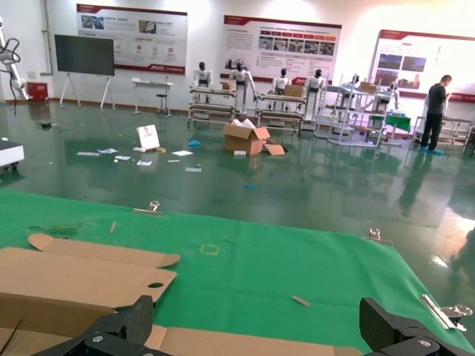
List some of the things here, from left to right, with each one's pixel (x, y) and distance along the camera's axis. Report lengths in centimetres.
- brown cardboard box: [32, 337], 38.3 cm
- red box: [38, 92], 599.5 cm
- small cardboard scrap: [44, 242], 58.0 cm
- black television screen: [76, 54], 593.6 cm
- wall poster board: [144, 39], 578.7 cm
- metal binder clip: [152, 209], 79.3 cm
- white desk: [165, 85], 604.2 cm
- metal rack: [196, 107], 602.0 cm
- white humanoid robot: [202, 77], 590.0 cm
- white humanoid robot: [243, 78], 577.8 cm
- brown cardboard box: [249, 140], 419.5 cm
- wall poster board: [264, 47], 564.8 cm
- brown cardboard box: [293, 90], 582.3 cm
- metal rack: [295, 116], 593.7 cm
- white humanoid robot: [313, 84], 570.7 cm
- metal rack: [349, 98], 541.3 cm
- brown cardboard box: [364, 87], 536.2 cm
- wall poster board: [417, 61], 528.7 cm
- metal binder clip: [449, 317], 49.4 cm

